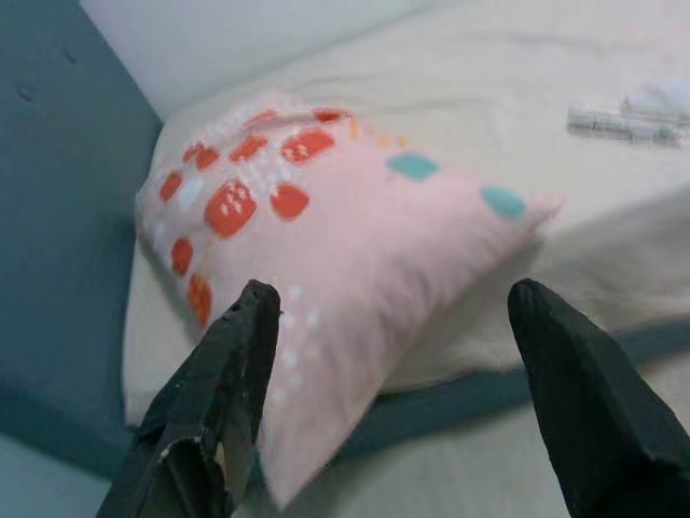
Question: Camera distance of point <257, 182>, in mm? A rough figure will do. Write numbers in words.
Answer: five hundred seventeen millimetres

Question: which one closer to camera, point <509, 245> or point <646, 496>?
Answer: point <646, 496>

Question: I'd like the distance from the camera to point <444, 459>. (in mm) A rough figure will do. Write numbers in words.
Answer: eight hundred eighteen millimetres

